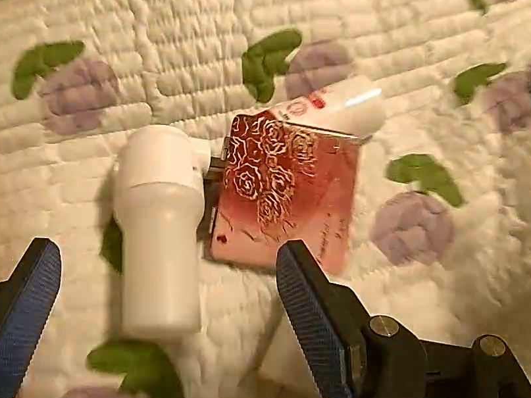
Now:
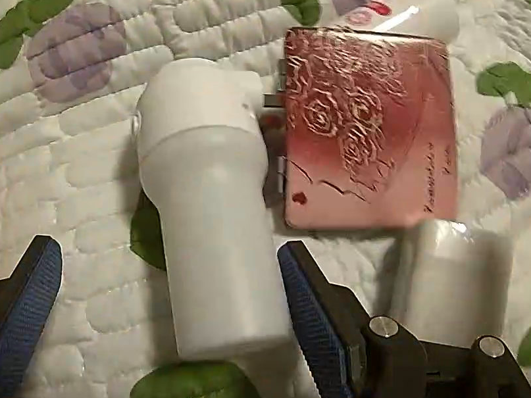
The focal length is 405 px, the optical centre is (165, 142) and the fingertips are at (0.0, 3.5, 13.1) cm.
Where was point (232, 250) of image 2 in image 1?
[169, 268]
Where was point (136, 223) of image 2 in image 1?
[106, 236]
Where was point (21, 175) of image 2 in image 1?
[24, 186]
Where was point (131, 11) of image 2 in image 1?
[125, 72]
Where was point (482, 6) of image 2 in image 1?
[419, 98]
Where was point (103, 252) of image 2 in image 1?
[80, 254]
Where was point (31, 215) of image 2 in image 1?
[31, 218]
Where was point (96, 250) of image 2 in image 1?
[75, 251]
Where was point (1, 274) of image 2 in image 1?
[2, 272]
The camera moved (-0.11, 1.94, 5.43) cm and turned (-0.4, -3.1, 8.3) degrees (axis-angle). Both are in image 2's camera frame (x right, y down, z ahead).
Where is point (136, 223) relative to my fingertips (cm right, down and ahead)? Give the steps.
Same point in image 1: (106, 236)
Lens distortion: too large to triangulate
Estimated depth ≈ 14.1 cm
Right of the camera = (x − centre x) × depth / focal length = (136 − 165) × 14.1 / 405 = -1.0 cm
Down from the camera = (y − centre y) × depth / focal length = (223 − 142) × 14.1 / 405 = 2.8 cm
Offset = (right, down, depth) − fingertips = (-1.0, 2.8, 14.1) − (0.0, 3.5, 13.1) = (-1.0, -0.7, 1.0) cm
Between the fingers? maybe
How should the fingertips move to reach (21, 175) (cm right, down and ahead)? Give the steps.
Same point in image 1: (24, 186)
Lens distortion: small
With the camera's turn undone = (24, 186) rotated by (0.4, 3.1, -8.3) degrees = (56, 200)
Shift in x = 56 − 21 = 35 px
Pixels from centre = 56 − 165 = -109 px
Depth = (focal length × move right − pixels from centre × move ahead) / shift = (405 × (-0.11) − (-109) × 5.43) / 35 = (-44.55 − (-591.87)) / 35 = 547.32 / 35 = 15.6 cm
Right of the camera ≈ -5.9 cm
Down from the camera ≈ 1.4 cm
Offset = (right, down, depth) − fingertips = (-5.9, 1.4, 15.6) − (0.0, 3.5, 13.1) = (-5.9, -2.1, 2.5) cm
Between the fingers? no
